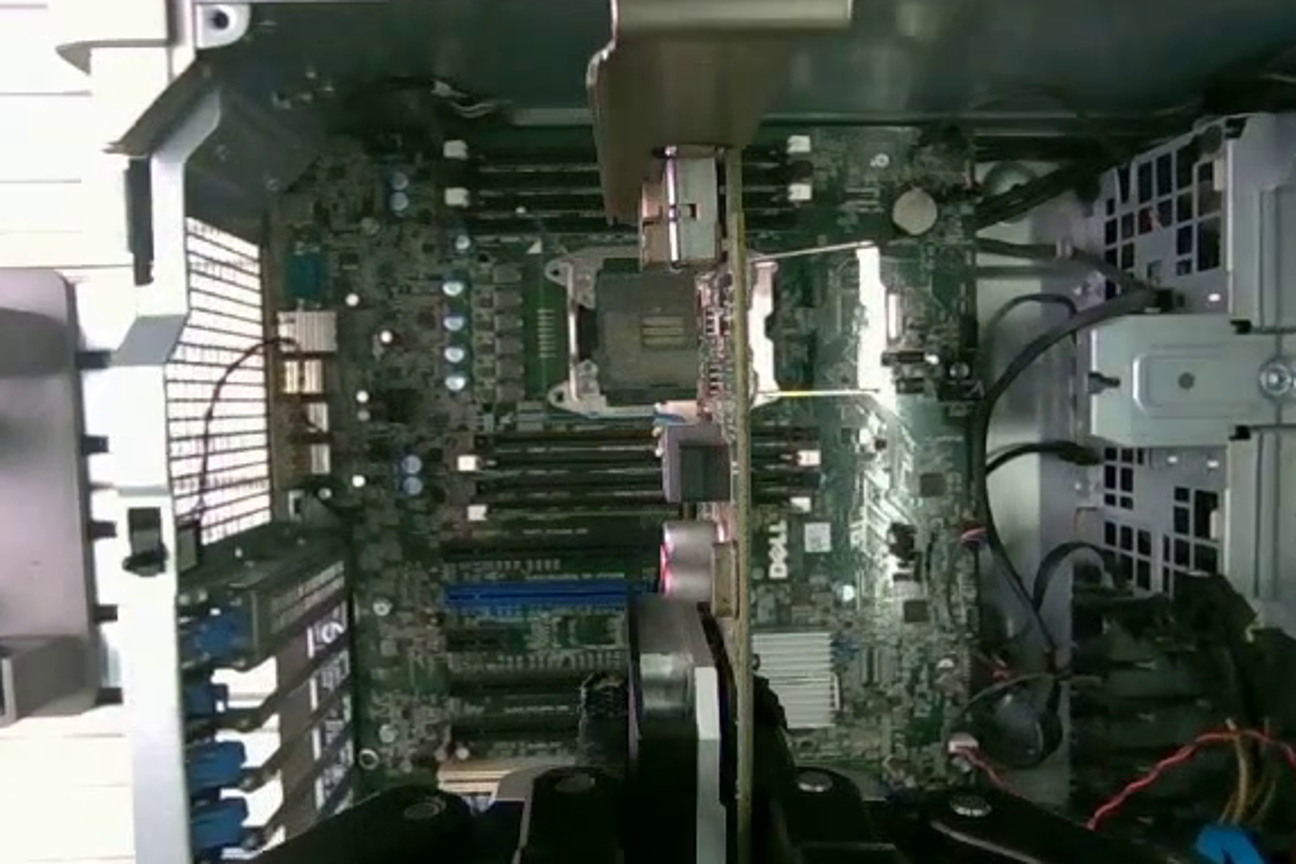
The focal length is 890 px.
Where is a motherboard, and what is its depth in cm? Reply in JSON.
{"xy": [498, 383], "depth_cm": 39.3}
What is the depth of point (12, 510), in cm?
40.8
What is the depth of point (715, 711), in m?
0.114
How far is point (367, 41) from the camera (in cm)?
28.5
